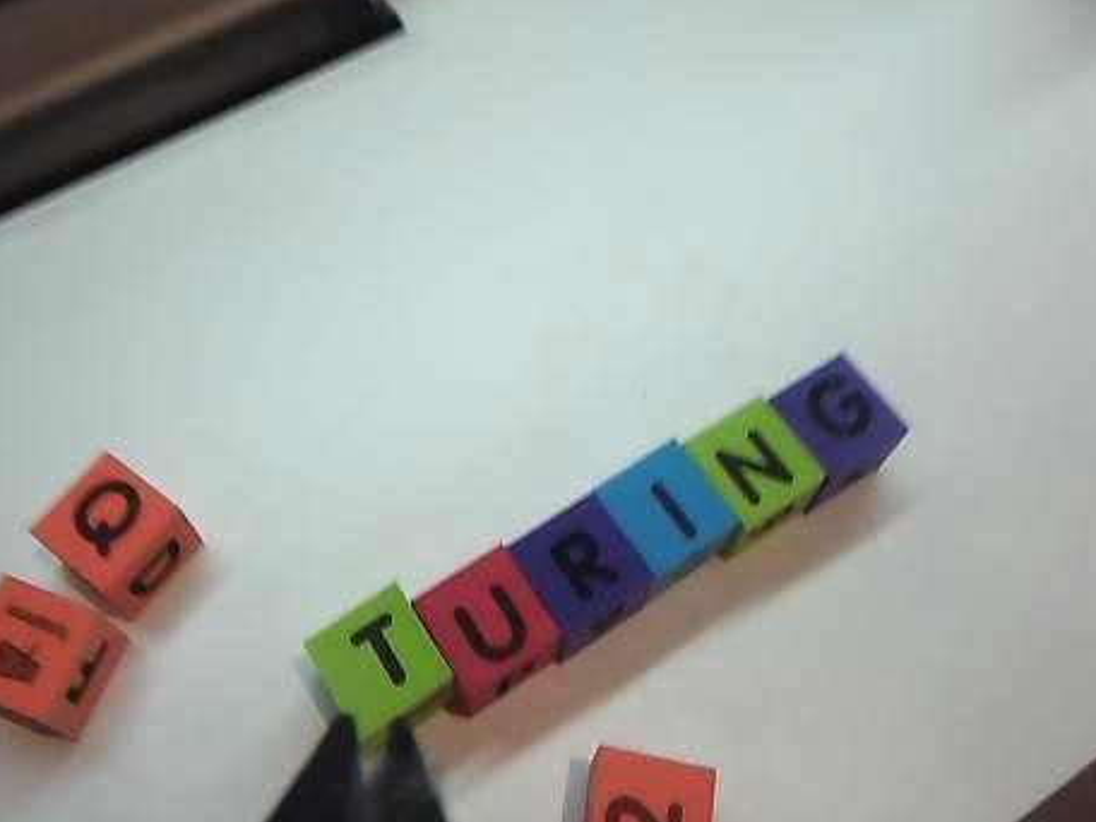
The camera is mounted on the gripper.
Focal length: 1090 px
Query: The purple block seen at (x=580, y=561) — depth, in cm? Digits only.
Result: 50.4
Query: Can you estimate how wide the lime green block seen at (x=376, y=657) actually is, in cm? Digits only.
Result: 5.0
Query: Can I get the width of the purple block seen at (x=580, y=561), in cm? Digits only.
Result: 4.6
